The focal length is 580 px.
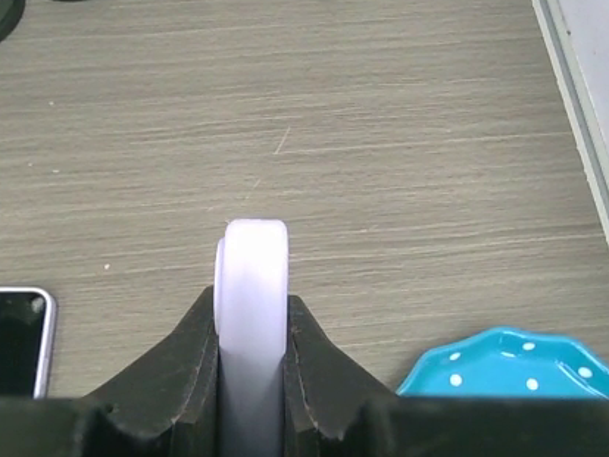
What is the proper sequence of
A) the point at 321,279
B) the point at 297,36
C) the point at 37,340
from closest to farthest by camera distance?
the point at 37,340
the point at 321,279
the point at 297,36

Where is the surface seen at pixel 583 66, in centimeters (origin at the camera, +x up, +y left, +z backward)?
(14.8, -25.5, -54.5)

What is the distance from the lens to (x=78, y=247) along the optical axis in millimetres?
408

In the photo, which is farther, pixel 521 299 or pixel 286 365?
pixel 521 299

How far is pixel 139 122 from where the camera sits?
0.452m

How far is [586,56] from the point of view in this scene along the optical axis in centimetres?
54.4

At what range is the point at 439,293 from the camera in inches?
16.45

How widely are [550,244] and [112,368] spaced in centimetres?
32.8

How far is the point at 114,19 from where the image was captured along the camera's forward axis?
1.605ft

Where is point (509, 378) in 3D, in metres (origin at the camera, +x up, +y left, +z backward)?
(-0.099, -0.135, -0.388)

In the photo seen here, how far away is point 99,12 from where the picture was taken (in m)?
0.491

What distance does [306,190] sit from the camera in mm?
440

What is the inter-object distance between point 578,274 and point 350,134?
198 mm

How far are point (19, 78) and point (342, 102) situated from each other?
0.266 meters

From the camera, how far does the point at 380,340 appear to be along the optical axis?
1.315ft

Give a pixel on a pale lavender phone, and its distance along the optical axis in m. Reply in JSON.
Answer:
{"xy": [252, 263], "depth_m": 0.108}

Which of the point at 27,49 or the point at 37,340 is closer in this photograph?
the point at 37,340

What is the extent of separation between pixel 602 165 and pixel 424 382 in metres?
0.244
